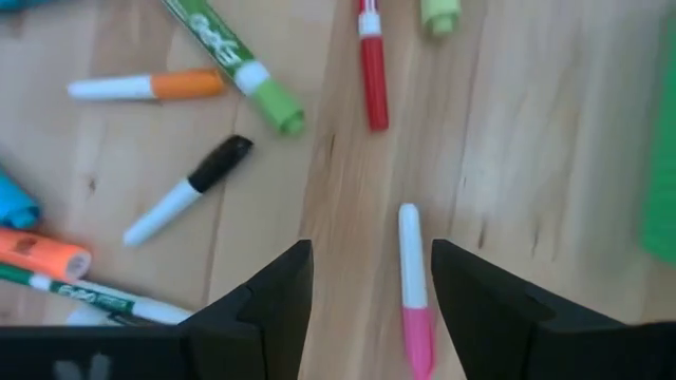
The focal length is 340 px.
### Where along the depth axis is the spot at (x=477, y=170), counting from the camera?
1) 17 centimeters
2) 4 centimeters
3) 8 centimeters
1

### Can you tell how far the spot at (x=448, y=165) is from the camera?
1) 27 centimeters
2) 11 centimeters
3) 17 centimeters
3

### distance from the spot at (x=241, y=68) to the spot at (x=448, y=165)?
1) 7 centimeters
2) 11 centimeters
3) 5 centimeters
2

### Along the viewing direction, how far away is the spot at (x=586, y=203)?
1) 9 centimeters
2) 17 centimeters
3) 5 centimeters
4) 3 centimeters
2

### What distance separates the spot at (x=156, y=68) from the spot at (x=477, y=170)?
1) 5 centimeters
2) 33 centimeters
3) 18 centimeters
4) 10 centimeters
3

### From where this photo was taken, how far away is the spot at (x=268, y=207)?
1) 29 centimeters
2) 18 centimeters
2

### How much distance separates the camera from the spot at (x=241, y=68)?
1) 33 centimeters
2) 17 centimeters
2

### What's the depth of the spot at (x=622, y=148) in this frame?
1) 9 centimeters
2) 17 centimeters
2

